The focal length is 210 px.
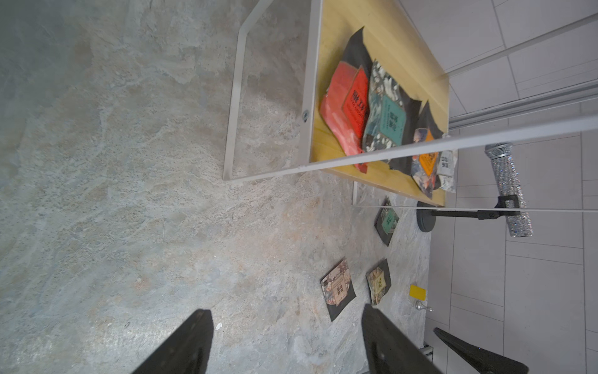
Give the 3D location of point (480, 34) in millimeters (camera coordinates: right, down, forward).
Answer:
(403, -318, 507)

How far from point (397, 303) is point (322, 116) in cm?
56.8

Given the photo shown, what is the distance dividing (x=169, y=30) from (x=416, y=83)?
300 millimetres

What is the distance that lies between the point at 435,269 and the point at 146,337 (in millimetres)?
824

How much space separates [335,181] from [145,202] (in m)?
0.309

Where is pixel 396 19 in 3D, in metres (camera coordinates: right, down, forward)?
(0.105, -0.170, 0.243)

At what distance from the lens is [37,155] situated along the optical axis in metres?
0.171

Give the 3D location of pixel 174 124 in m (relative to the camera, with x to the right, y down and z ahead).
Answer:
(-0.145, -0.067, 0.241)

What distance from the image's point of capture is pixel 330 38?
6.83 inches

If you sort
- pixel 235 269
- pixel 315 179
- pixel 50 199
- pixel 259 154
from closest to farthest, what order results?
pixel 50 199 < pixel 235 269 < pixel 259 154 < pixel 315 179

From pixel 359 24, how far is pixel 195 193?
0.238 m

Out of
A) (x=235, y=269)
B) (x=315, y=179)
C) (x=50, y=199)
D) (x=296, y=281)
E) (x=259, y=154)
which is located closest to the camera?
(x=50, y=199)

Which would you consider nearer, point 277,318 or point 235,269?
point 235,269

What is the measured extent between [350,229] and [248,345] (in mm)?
268

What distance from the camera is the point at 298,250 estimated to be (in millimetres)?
351

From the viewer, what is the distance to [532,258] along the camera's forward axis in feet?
1.929

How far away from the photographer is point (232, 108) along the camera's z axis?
28.7 centimetres

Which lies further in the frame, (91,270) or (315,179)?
(315,179)

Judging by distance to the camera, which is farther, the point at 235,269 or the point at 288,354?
the point at 288,354

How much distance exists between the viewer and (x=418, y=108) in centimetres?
24.2

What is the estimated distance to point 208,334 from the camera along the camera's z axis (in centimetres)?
8.4

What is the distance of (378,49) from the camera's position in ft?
0.713

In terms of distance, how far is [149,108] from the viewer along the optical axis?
0.742 ft
